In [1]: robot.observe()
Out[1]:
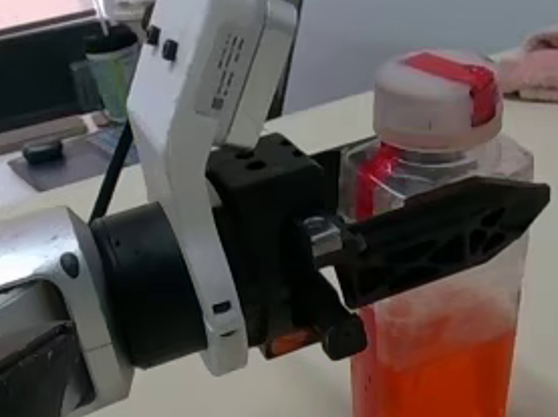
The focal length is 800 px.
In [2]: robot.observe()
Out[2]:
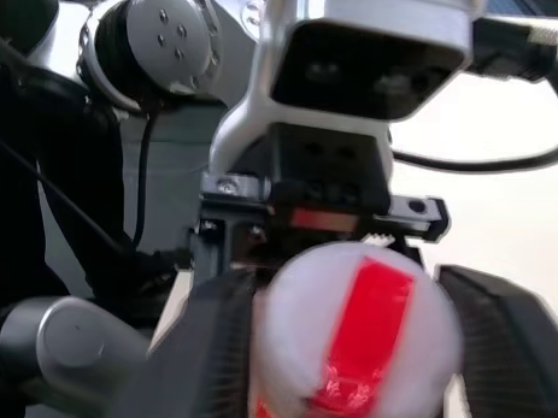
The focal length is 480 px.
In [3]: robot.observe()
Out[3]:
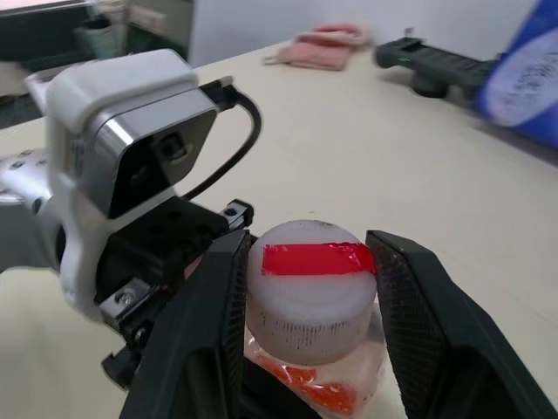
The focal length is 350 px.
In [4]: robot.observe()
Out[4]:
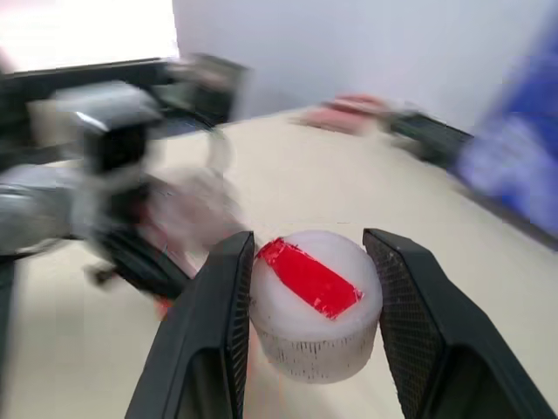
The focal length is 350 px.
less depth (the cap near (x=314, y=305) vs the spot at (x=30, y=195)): The cap near (x=314, y=305)
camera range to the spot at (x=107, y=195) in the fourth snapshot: 21.7 centimeters
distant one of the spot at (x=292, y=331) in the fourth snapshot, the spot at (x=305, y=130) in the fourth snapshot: The spot at (x=305, y=130) in the fourth snapshot
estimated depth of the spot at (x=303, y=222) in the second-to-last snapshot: 10.3 centimeters
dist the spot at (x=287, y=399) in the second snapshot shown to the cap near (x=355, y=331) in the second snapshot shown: 1.6 centimeters
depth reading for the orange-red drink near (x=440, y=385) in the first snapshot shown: 28.4 centimeters
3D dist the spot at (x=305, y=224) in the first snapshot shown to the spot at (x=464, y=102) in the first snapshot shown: 5.8 centimeters
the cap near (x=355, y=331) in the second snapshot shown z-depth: 7.8 centimeters
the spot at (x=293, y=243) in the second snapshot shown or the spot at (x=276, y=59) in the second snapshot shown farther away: The spot at (x=293, y=243) in the second snapshot shown
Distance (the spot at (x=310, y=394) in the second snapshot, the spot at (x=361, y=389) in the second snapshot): 0.8 centimeters
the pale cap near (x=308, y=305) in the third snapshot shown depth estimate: 8.4 centimeters
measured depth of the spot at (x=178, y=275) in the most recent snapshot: 17.4 centimeters
